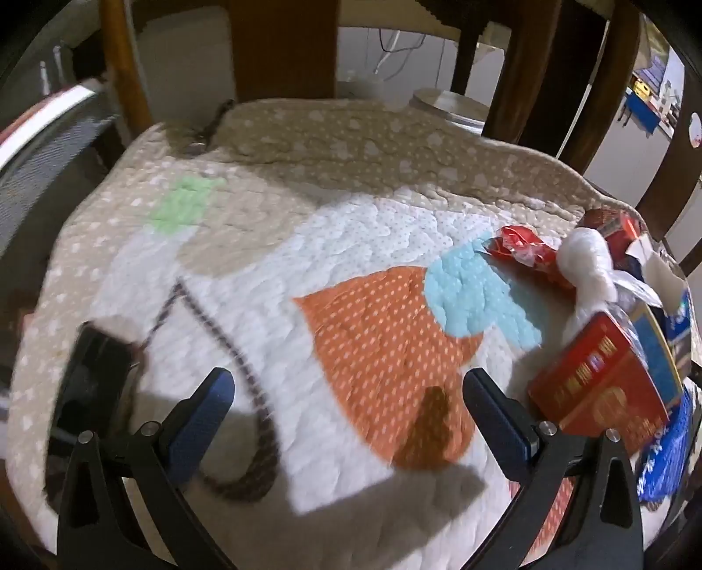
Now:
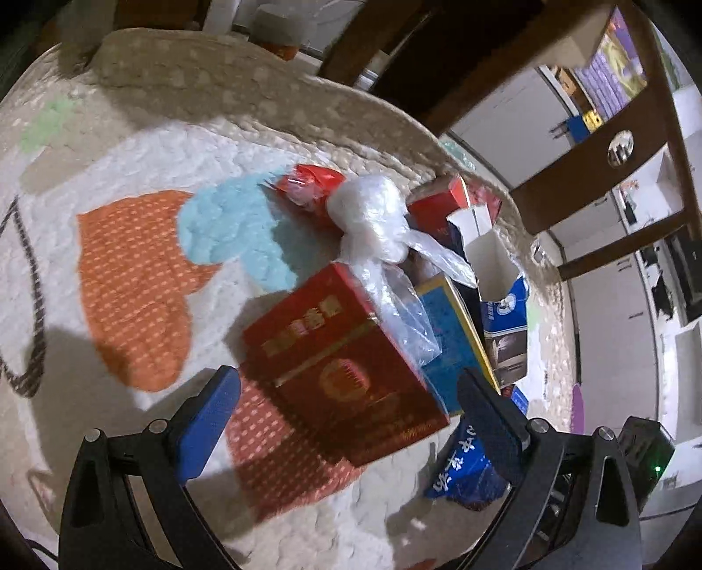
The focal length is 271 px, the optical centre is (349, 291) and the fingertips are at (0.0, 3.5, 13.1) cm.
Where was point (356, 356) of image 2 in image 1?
[620, 382]
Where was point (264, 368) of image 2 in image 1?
[552, 416]
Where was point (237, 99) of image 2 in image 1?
[414, 168]
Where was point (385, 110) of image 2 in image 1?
[546, 162]
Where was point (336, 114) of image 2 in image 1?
[511, 173]
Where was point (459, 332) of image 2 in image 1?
[658, 347]
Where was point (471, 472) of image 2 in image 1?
[658, 472]
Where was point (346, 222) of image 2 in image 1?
[579, 276]
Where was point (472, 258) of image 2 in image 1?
[648, 282]
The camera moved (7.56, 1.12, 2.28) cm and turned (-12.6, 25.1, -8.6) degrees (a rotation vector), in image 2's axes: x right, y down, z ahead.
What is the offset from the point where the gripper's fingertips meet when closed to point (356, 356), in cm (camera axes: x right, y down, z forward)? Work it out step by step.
Match in image 1: (620, 382)
Lens distortion: too large to triangulate
Estimated depth ≈ 10.4 cm
Right of the camera = (x − centre x) × depth ÷ focal length = (356 − 349) × 10.4 ÷ 271 = 0.3 cm
Down from the camera = (y − centre y) × depth ÷ focal length = (356 − 291) × 10.4 ÷ 271 = 2.5 cm
Offset = (right, down, depth) − fingertips = (0.3, 2.5, 10.4) − (0.0, 3.5, 13.1) = (0.3, -1.0, -2.7) cm
Between the fingers? maybe
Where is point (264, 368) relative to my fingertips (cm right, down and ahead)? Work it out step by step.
Match in image 1: (552, 416)
Lens distortion: too large to triangulate
Estimated depth ≈ 11.2 cm
Right of the camera ≈ -3.7 cm
Down from the camera ≈ 3.4 cm
Offset = (right, down, depth) − fingertips = (-3.7, 3.4, 11.2) − (0.0, 3.5, 13.1) = (-3.7, -0.1, -1.9) cm
Between the fingers? maybe
